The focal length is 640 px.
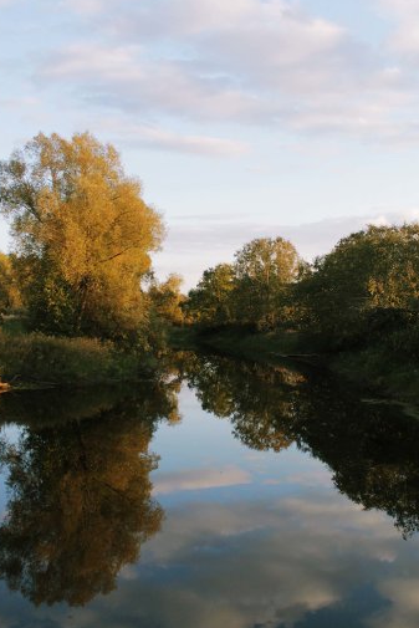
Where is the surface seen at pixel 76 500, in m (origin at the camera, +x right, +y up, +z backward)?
(-3.15, -4.42, -15.00)

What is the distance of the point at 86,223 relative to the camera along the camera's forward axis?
40.3m

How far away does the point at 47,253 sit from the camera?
40974 millimetres

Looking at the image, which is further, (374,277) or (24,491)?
(374,277)

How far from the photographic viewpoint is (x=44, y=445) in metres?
21.2

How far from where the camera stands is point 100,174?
44.0m

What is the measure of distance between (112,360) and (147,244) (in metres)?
8.32

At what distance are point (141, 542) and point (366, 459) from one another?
375 inches

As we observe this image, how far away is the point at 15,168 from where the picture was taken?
147 ft

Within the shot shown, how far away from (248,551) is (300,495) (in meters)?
4.41

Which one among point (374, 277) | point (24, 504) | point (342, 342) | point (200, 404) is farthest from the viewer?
point (342, 342)

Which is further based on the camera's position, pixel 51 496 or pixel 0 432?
pixel 0 432

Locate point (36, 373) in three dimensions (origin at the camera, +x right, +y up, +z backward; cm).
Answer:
(-1001, -346, -3659)

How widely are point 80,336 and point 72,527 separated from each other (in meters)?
28.1

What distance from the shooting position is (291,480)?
18414 millimetres

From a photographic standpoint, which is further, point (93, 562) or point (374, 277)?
point (374, 277)

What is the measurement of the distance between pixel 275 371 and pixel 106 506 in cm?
3782

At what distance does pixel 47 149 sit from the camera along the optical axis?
44595mm

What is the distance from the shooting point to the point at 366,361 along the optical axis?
42.9 metres

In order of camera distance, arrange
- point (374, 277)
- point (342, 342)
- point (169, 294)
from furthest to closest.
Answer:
point (169, 294) → point (342, 342) → point (374, 277)

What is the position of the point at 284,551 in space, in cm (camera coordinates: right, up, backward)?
(148, -471, -1267)

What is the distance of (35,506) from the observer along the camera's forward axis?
14.7m

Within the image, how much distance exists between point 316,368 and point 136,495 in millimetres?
39517
